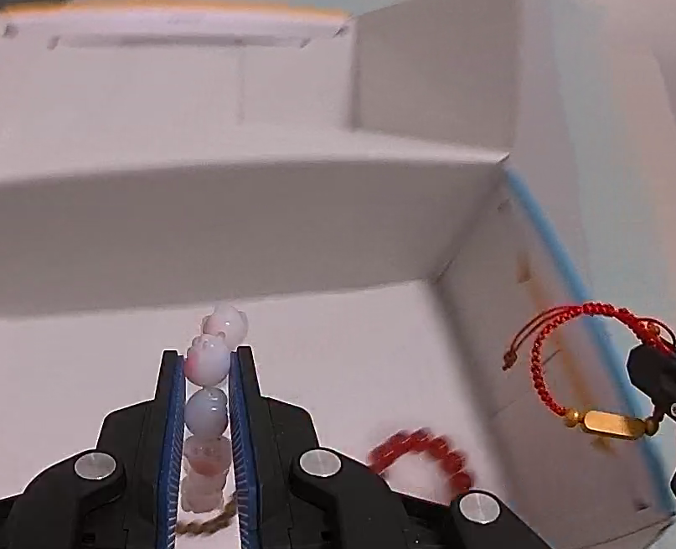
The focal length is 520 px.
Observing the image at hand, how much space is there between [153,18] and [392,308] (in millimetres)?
314

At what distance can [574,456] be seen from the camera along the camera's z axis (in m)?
0.26

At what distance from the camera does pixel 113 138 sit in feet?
1.35

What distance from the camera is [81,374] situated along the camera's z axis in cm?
27.4

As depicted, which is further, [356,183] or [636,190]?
[636,190]

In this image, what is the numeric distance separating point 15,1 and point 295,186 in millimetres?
597

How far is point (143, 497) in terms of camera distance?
0.228 ft

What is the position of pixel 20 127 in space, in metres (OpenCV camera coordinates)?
(-0.270, -0.128, 0.371)

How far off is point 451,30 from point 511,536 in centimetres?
35.2

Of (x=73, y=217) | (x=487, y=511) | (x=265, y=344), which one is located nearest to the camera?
(x=487, y=511)

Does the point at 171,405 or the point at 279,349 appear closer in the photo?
the point at 171,405

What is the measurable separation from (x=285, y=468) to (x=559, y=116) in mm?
720

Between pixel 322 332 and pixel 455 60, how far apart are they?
212 mm

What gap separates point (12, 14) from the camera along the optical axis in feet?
1.11

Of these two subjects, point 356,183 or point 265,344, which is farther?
point 265,344

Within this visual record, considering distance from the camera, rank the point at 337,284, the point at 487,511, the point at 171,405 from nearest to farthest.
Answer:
1. the point at 487,511
2. the point at 171,405
3. the point at 337,284

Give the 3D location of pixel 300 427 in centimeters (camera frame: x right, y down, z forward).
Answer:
(-0.6, 2.8, 9.2)

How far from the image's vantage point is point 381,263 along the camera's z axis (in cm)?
35.2

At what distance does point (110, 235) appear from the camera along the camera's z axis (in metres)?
0.25

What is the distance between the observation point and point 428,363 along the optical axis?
34.6 cm

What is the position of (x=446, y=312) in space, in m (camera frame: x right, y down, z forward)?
(0.082, 0.028, 0.376)

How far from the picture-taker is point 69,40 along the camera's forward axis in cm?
36.5

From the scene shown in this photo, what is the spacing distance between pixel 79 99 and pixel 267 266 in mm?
240
